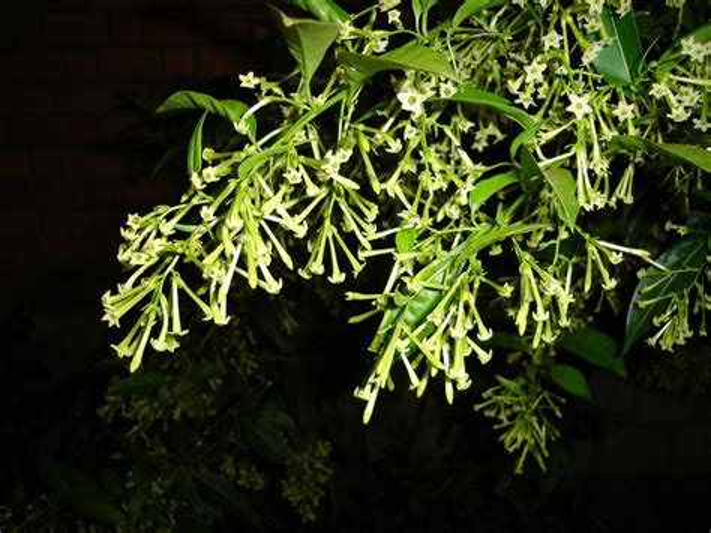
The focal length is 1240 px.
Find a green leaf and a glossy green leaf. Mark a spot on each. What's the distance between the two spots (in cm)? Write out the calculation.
Green leaf: pixel (396, 62), depth ~ 74.2 cm
Glossy green leaf: pixel (665, 286), depth ~ 103.7 cm
Offset in the image plane ~ 27.1 cm
Depth offset = 103.7 - 74.2 = 29.5 cm
Total distance = sqrt(offset in the image plane**2 + depth offset**2) = sqrt(27.1**2 + 29.5**2) = 40.1 cm
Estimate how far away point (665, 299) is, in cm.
103.8
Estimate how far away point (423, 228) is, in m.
0.857
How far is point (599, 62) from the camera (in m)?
0.883
